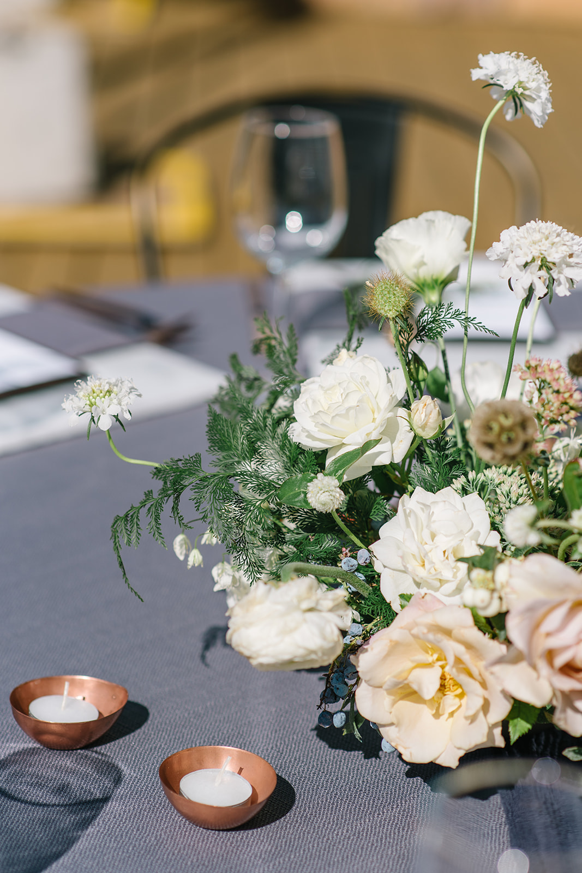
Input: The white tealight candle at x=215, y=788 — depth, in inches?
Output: 28.0 inches.
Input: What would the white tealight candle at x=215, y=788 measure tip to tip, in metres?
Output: 0.040 metres.
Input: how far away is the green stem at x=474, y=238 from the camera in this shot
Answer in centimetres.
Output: 70.6 centimetres.
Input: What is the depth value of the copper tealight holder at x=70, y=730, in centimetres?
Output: 74.6 centimetres.
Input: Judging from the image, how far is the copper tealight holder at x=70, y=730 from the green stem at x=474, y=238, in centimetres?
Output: 36.7 centimetres.
